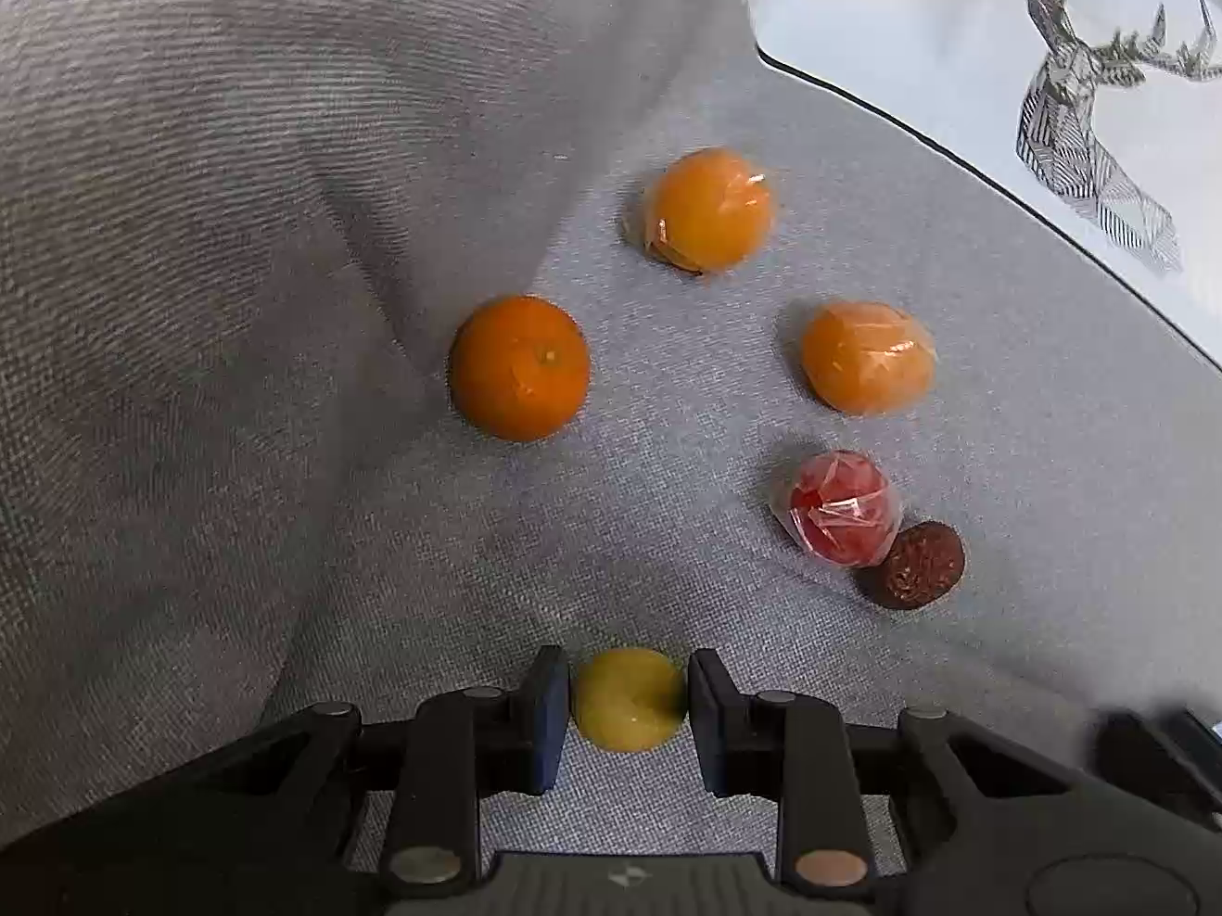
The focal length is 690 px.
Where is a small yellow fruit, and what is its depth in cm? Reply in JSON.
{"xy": [627, 699], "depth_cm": 14.3}
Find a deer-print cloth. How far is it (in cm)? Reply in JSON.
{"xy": [1116, 64], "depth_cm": 25.4}
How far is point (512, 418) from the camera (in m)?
0.17
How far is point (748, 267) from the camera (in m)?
0.22
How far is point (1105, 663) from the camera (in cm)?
20.6
